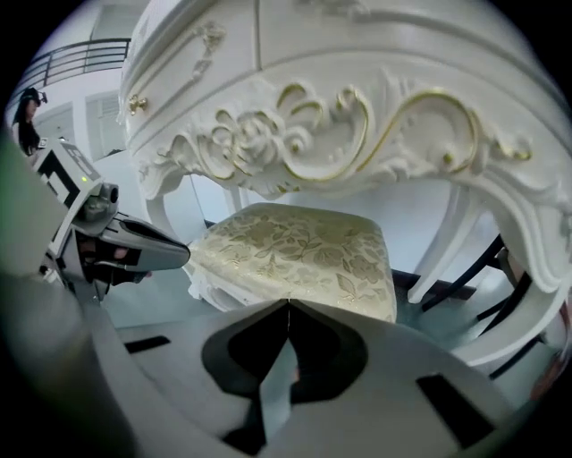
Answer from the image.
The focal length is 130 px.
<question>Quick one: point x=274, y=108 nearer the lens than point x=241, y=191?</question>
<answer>Yep</answer>
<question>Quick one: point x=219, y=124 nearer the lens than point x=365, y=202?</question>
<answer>Yep</answer>
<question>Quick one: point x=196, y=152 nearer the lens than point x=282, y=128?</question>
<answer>Nope</answer>
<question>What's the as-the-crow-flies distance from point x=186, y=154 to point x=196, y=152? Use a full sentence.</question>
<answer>The actual distance between point x=186, y=154 and point x=196, y=152 is close to 2.2 cm.</answer>
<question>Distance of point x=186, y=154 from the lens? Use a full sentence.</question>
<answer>In camera coordinates, point x=186, y=154 has a depth of 11.2 cm.</answer>
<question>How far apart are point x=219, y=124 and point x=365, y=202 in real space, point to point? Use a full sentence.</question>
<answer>The Euclidean distance from point x=219, y=124 to point x=365, y=202 measures 50.7 cm.</answer>
